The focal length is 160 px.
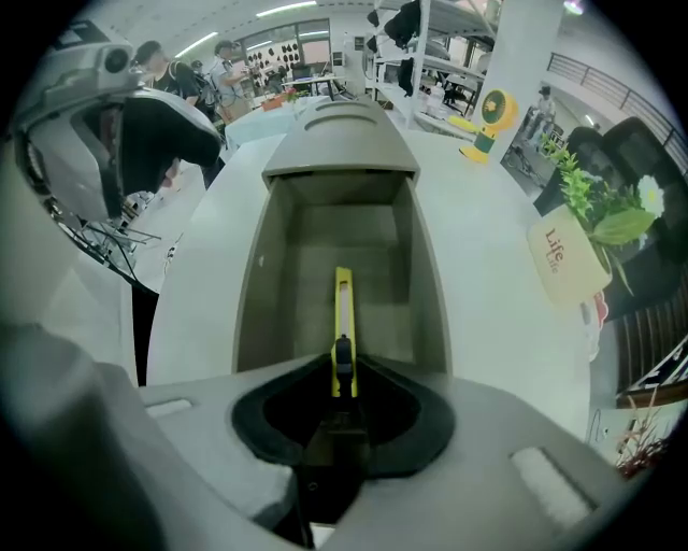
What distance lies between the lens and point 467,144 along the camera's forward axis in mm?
267

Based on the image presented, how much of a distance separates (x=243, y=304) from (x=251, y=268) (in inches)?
0.82

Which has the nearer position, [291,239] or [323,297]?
[323,297]

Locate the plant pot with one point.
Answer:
(570,257)

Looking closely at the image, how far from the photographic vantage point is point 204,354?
0.114 m

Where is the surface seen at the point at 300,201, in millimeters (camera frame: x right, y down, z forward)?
(-43, -72, 149)

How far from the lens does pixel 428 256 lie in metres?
0.088

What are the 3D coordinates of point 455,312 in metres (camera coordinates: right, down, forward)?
(0.093, 0.031, 0.120)

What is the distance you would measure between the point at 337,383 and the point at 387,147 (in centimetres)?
18.0

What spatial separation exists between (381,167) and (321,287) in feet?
0.325

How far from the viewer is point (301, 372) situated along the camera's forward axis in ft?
0.255

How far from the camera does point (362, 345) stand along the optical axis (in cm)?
11.0

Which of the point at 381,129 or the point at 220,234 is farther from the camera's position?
the point at 220,234

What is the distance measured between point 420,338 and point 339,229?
0.367 feet

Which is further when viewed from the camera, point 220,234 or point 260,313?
point 220,234

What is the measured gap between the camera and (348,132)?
0.423 ft

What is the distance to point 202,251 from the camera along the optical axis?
16.4 centimetres

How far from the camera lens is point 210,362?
0.112 meters
